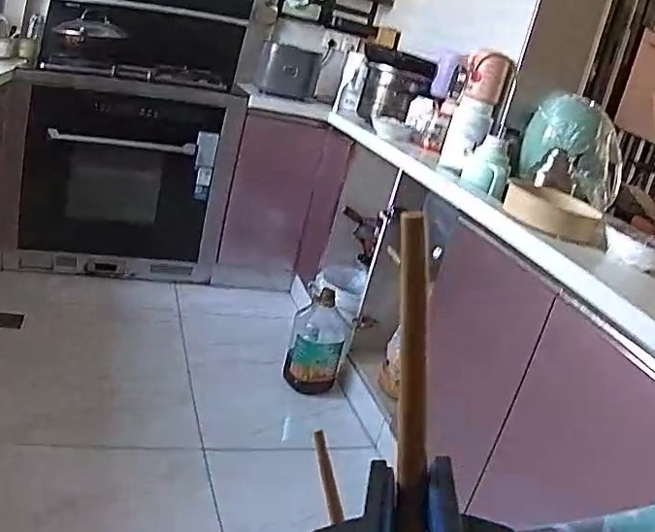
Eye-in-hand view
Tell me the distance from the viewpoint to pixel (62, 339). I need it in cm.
181.1 centimetres from the camera.
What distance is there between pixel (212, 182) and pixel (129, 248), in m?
Roughly 0.414 metres in a straight line.
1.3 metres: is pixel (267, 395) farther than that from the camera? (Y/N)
Y
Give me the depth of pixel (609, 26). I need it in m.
Depth: 3.094 metres.
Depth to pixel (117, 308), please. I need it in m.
Roughly 2.091 metres from the viewpoint.
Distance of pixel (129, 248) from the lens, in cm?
The depth is 226.1 centimetres.
